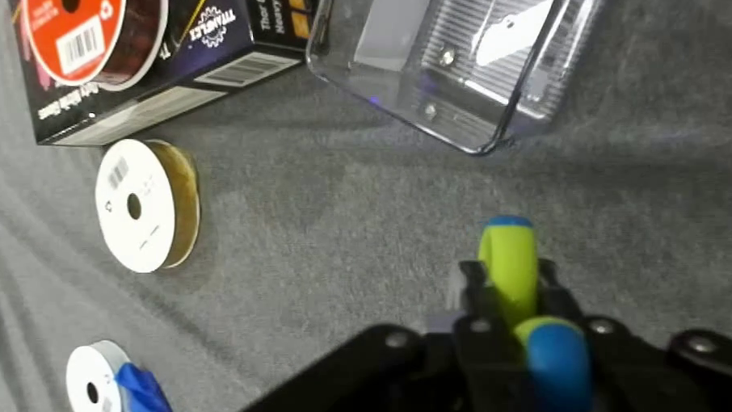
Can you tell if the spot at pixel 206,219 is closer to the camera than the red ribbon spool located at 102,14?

Nope

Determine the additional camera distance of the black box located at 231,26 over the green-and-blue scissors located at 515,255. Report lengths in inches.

7.1 inches

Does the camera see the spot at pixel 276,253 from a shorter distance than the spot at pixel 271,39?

Nope

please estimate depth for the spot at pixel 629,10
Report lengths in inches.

10.2 inches

